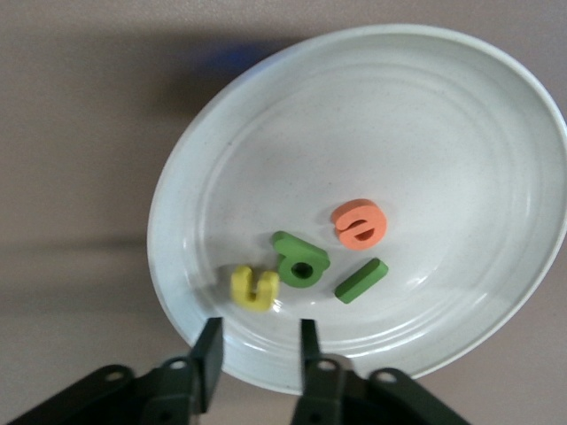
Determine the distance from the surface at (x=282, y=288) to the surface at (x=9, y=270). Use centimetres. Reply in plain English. I'd say 14.5 cm.
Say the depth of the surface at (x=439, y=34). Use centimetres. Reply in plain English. 11.7 cm.
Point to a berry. No berry in view, so I can't say.
